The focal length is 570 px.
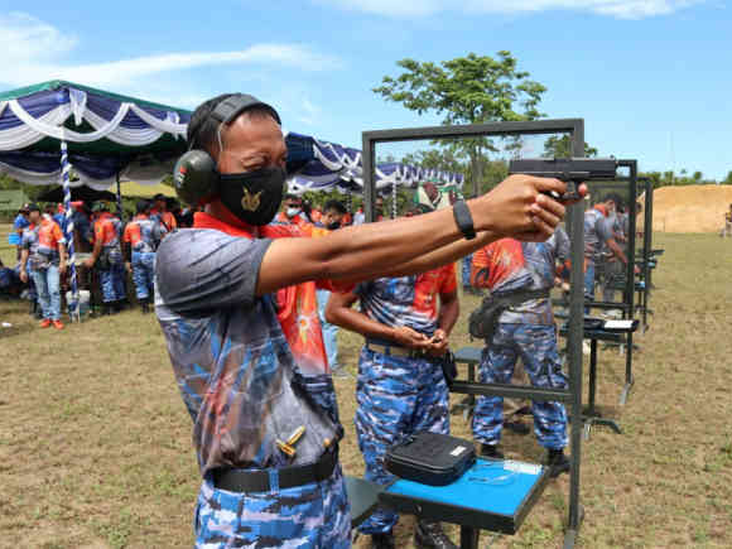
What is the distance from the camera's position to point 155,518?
415cm

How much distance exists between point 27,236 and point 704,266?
1881 cm

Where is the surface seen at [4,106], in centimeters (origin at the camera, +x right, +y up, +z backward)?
(-594, 277, -993)

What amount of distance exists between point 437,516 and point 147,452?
3.83 metres

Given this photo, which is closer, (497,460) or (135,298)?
(497,460)

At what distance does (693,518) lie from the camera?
384 centimetres

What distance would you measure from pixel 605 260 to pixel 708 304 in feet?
18.7

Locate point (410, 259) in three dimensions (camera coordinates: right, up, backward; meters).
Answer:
(0.10, 0.03, -1.26)

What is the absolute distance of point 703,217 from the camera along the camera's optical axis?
47460 millimetres

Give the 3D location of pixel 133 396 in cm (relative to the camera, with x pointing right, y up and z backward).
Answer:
(-264, -139, -675)

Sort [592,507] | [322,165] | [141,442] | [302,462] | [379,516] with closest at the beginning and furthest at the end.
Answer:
[302,462] < [379,516] < [592,507] < [141,442] < [322,165]

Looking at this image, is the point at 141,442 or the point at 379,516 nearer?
the point at 379,516

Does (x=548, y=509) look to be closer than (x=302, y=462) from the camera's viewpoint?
No

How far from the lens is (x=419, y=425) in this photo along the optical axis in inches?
133

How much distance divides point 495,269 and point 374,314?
36.2 inches

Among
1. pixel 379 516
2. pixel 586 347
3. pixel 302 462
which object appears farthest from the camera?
pixel 586 347

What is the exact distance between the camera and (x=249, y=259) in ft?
4.12

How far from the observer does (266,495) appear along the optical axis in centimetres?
149

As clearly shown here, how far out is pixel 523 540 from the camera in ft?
12.0

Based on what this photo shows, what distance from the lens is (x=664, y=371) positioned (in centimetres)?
713

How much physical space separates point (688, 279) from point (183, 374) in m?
16.7

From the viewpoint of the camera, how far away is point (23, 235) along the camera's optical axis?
409 inches

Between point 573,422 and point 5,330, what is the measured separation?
10.1 metres
